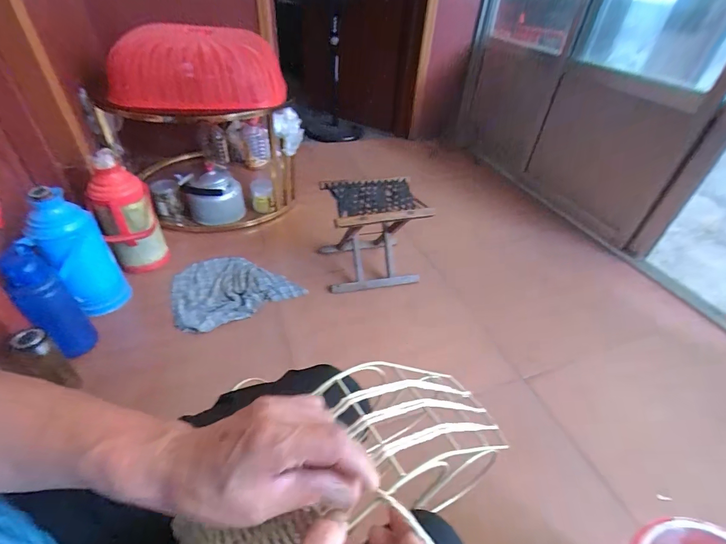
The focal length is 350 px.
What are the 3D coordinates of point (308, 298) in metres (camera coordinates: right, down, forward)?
(-0.180, 0.089, 1.176)

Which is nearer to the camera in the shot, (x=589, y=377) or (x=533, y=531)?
(x=533, y=531)

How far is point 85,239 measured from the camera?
3.071ft

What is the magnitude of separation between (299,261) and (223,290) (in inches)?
11.86

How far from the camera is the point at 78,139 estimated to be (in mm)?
1049

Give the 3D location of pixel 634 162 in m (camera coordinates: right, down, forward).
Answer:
(1.067, -0.432, 1.388)

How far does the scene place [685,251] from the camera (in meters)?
1.795

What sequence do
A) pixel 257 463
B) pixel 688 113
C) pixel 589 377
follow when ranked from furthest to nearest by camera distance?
1. pixel 688 113
2. pixel 589 377
3. pixel 257 463

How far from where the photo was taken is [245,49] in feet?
3.562

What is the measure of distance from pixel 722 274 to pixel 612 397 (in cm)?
126.6

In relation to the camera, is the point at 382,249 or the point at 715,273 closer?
the point at 382,249

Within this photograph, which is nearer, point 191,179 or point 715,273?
point 191,179

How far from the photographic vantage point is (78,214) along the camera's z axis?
0.905 m

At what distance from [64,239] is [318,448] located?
99.9 centimetres

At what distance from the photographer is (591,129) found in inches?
58.72

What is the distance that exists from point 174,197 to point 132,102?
0.350 m

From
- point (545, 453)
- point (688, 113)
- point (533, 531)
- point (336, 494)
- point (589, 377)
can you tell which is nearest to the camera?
point (336, 494)

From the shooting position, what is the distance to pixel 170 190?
4.363 feet

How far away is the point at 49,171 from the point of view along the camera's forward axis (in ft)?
3.423

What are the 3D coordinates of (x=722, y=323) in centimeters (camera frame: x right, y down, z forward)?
(115.7, 16.6, 114.0)

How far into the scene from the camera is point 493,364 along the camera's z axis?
3.462 ft

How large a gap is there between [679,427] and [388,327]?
2.680 ft

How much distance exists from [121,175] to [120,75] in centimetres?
32.9
